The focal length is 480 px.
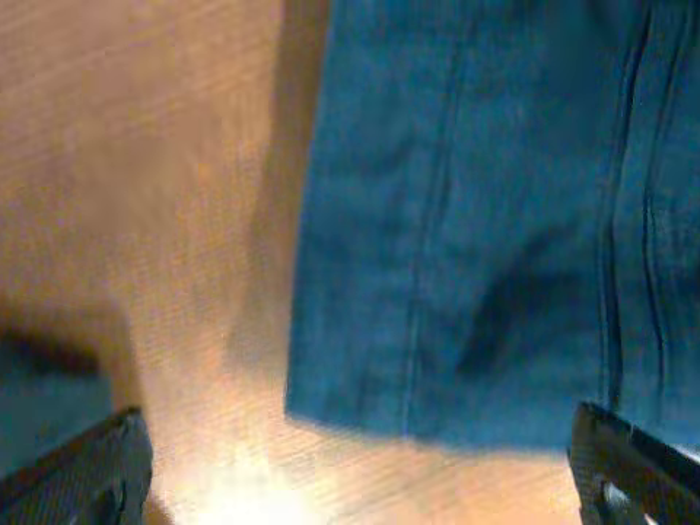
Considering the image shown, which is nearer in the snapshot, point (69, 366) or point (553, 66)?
point (553, 66)

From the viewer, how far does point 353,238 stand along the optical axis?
0.15m

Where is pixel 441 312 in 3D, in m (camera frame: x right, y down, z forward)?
(0.029, 0.016, 0.149)

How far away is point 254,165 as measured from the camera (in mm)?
159

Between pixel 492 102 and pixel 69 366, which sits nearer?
pixel 492 102

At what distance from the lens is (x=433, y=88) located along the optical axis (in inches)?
5.73

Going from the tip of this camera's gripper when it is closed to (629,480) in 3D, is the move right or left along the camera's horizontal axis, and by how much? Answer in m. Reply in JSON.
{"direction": "right", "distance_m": 0.043}

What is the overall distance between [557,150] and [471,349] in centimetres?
6.9

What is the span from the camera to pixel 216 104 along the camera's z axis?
157mm

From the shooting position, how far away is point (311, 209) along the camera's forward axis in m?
0.15

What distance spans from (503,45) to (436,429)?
0.12 meters

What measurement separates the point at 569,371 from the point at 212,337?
0.12 metres

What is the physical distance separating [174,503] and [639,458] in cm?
16.5

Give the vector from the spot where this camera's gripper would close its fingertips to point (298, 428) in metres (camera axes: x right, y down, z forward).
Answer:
(-0.020, 0.026, 0.077)

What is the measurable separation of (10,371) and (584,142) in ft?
0.66

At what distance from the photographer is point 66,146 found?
0.16 metres

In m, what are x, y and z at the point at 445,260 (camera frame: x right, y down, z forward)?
(0.030, -0.001, 0.150)

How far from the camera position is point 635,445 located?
0.07 metres

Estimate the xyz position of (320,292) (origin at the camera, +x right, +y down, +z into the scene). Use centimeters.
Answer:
(-0.9, 0.9, 15.0)

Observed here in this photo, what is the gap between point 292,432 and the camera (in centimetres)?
17.2

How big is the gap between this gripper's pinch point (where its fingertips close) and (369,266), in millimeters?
63

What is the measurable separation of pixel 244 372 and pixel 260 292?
0.098 ft

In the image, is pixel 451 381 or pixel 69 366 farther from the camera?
pixel 69 366

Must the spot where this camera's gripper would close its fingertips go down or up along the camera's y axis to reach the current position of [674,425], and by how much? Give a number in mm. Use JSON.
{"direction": "down", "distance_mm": 19}

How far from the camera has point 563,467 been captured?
0.560 feet
